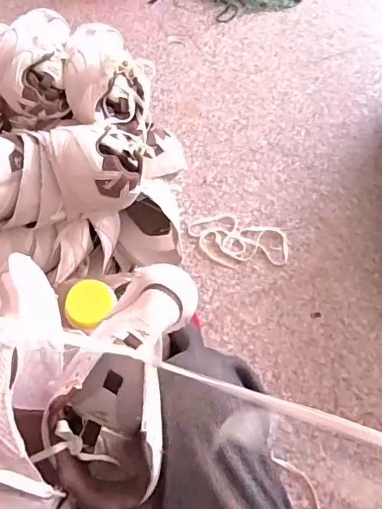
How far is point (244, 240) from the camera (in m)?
1.021
